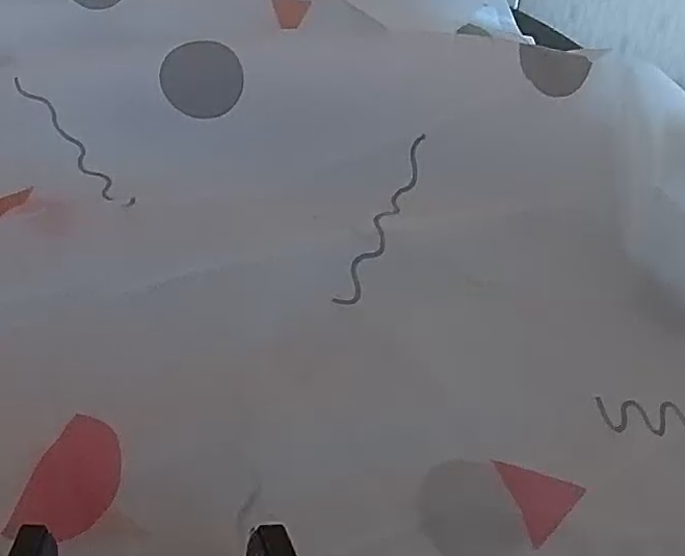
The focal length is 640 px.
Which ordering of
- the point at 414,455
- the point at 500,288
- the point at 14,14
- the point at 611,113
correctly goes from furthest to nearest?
the point at 14,14
the point at 611,113
the point at 500,288
the point at 414,455

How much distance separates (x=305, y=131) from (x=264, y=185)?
2.7 cm

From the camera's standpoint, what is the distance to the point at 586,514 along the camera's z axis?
0.508 ft

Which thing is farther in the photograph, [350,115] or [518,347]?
[350,115]

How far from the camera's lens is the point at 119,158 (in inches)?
8.88

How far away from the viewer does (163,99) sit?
0.23 meters

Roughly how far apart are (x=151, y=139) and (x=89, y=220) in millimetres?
46

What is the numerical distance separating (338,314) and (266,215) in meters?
0.05

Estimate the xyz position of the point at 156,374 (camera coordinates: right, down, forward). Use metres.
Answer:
(-0.048, 0.025, 0.159)

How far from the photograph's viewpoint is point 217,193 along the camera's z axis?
0.22 m

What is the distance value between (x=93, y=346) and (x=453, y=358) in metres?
0.10

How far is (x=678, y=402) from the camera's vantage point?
0.19 meters

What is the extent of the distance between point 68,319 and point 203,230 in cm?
5.6

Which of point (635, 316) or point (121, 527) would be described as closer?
point (121, 527)

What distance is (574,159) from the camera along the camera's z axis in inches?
9.46

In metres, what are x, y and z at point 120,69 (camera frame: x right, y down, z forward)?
(-0.080, -0.082, 0.225)

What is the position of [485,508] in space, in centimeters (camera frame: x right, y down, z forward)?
(3.8, 5.5, 15.0)

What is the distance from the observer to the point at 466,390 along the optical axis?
0.581ft

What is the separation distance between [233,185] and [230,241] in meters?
0.03

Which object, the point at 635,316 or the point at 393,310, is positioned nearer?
the point at 393,310

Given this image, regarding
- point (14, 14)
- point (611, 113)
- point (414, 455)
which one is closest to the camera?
point (414, 455)

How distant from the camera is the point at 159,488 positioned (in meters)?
0.14

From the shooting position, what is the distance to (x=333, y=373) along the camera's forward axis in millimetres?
171
